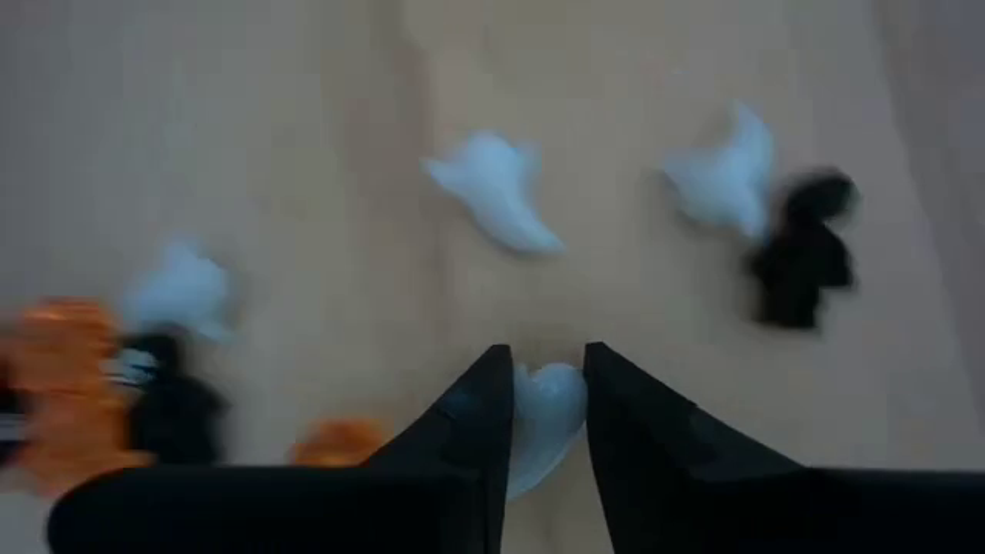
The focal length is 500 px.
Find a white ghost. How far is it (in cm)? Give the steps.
Pixel: (487, 174)
Edge pixels: (465, 143), (562, 244)
Apparent size = √((562 - 465)² + (244 - 143)²) = 140 px
Physical size ≈ 3.2 cm
Distance from the camera = focal length · physical size / apparent size = 500 · 3.2 / 140 = 11.4 cm
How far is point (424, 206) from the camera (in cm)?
12.3
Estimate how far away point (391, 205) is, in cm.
12.4
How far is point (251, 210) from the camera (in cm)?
12.6
